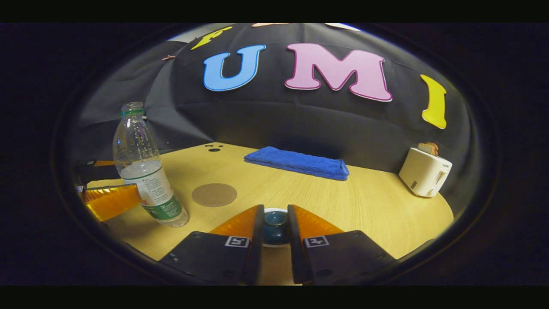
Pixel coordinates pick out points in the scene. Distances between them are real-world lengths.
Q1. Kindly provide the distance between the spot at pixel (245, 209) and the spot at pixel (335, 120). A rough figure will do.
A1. Around 41 centimetres.

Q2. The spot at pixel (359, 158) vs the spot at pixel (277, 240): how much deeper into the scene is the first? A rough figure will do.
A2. by 33 centimetres

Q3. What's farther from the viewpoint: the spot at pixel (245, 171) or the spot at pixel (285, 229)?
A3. The spot at pixel (245, 171) is further.

